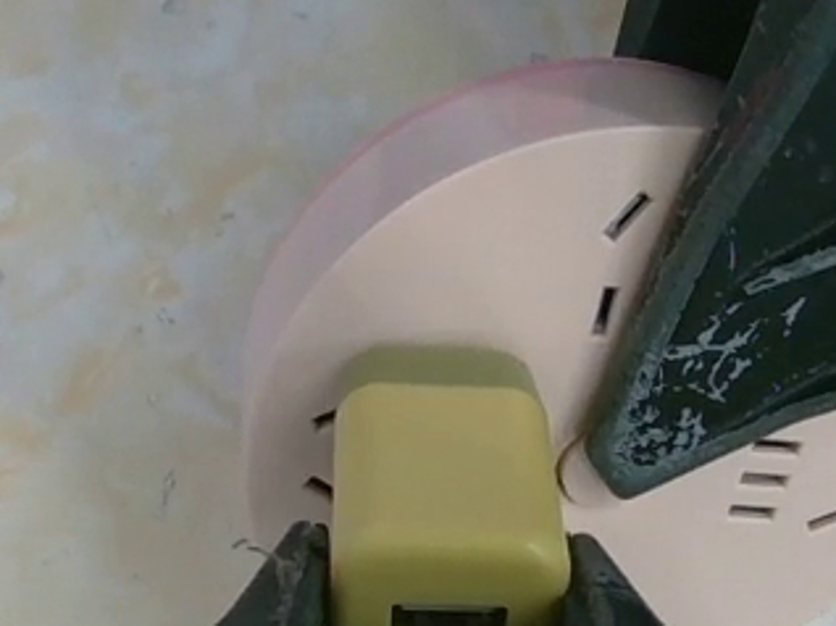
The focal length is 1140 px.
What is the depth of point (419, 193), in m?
0.147
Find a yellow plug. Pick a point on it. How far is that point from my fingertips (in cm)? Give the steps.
Where the fingertips would meet: at (449, 559), depth ≈ 14.9 cm
Yellow plug: at (450, 556), depth ≈ 11.8 cm
Ahead = object depth - fingertip depth = 11.8 - 14.9 = -3.1 cm
Right of the fingertips ≈ 0.0 cm
Down from the fingertips ≈ -0.4 cm
Straight-line distance = sqrt(ahead^2 + right^2 + down^2) = sqrt((-3.1)^2 + 0.0^2 + (-0.4)^2) = 3.1 cm
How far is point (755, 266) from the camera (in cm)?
14.6
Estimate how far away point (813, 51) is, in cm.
12.3
